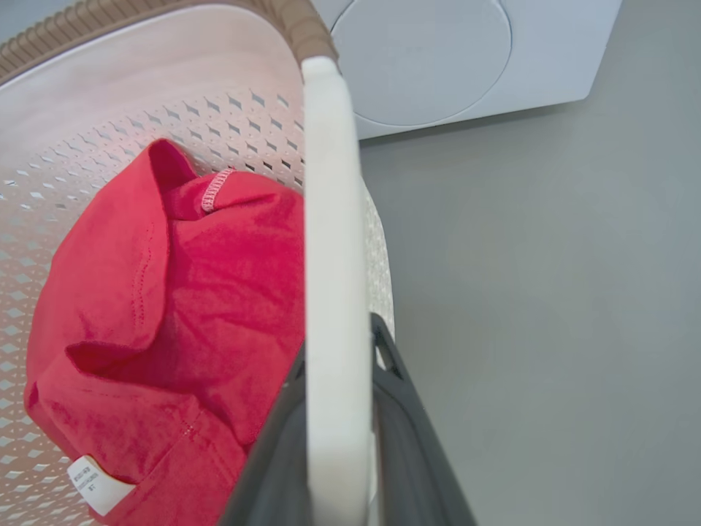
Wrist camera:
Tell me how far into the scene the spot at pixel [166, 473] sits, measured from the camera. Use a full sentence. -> The photo places the spot at pixel [166, 473] at a depth of 6.3 inches.
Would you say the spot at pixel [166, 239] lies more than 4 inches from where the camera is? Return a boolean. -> true
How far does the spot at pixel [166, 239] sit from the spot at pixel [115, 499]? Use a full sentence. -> The spot at pixel [115, 499] and the spot at pixel [166, 239] are 4.9 inches apart.
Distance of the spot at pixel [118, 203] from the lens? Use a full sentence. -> The spot at pixel [118, 203] lies at roughly 7.2 inches from the camera.
